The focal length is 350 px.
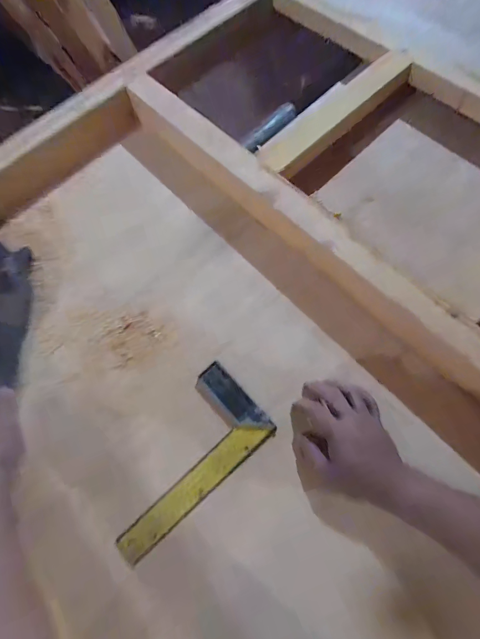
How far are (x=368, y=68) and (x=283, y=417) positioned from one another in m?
0.613

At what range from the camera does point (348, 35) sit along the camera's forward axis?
0.639m

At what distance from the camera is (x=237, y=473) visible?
465mm

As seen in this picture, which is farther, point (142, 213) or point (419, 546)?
point (142, 213)

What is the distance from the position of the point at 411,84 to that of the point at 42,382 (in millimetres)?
761

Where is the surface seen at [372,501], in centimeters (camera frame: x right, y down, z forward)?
(15.3, 21.1, 40.7)

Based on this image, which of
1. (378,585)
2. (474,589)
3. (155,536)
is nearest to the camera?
(474,589)

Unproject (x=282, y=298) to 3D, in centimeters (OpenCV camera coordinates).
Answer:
(6.5, -3.2, 53.9)

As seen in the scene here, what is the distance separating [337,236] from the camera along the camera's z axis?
19.78 inches

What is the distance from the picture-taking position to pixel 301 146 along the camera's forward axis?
58.2 centimetres

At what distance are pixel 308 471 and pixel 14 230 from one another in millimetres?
628

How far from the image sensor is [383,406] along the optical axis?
1.603 ft

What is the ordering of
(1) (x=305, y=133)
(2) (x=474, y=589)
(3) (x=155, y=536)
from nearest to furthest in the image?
(2) (x=474, y=589)
(3) (x=155, y=536)
(1) (x=305, y=133)

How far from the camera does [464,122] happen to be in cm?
57.6

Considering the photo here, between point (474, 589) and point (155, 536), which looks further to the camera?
point (155, 536)

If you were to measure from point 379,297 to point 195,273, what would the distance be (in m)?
0.283

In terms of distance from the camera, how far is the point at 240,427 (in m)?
0.478

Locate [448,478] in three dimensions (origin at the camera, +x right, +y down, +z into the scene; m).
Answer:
(0.269, 0.206, 0.452)

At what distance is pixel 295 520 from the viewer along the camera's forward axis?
438 mm

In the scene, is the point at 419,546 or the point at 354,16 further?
the point at 354,16

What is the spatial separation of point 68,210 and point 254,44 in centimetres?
51.7

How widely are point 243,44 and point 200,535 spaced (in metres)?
0.905

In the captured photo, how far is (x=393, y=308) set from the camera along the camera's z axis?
0.472 metres
